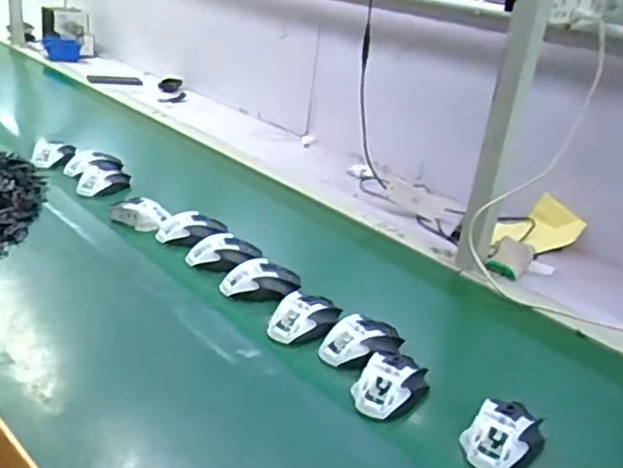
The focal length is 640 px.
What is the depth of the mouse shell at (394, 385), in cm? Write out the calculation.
Opposite edges: (409, 357), (370, 418)
Actual size ≈ 8.4 cm
Size in pixels = √((409 − 370)² + (418 − 357)²) = 72 px
Depth = focal length × actual size / size in pixels = 640 × 8.4 / 72 = 74.7 cm
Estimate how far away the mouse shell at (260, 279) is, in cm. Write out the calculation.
Opposite edges: (218, 286), (301, 286)
Actual size ≈ 11.9 cm
Size in pixels = 301 − 218 = 83 px
Depth = focal length × actual size / size in pixels = 640 × 11.9 / 83 = 91.8 cm
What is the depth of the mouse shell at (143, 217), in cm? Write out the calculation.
Opposite edges: (112, 205), (160, 226)
Actual size ≈ 8.8 cm
Size in pixels = √((160 − 112)² + (226 − 205)²) = 52 px
Depth = focal length × actual size / size in pixels = 640 × 8.8 / 52 = 108.3 cm
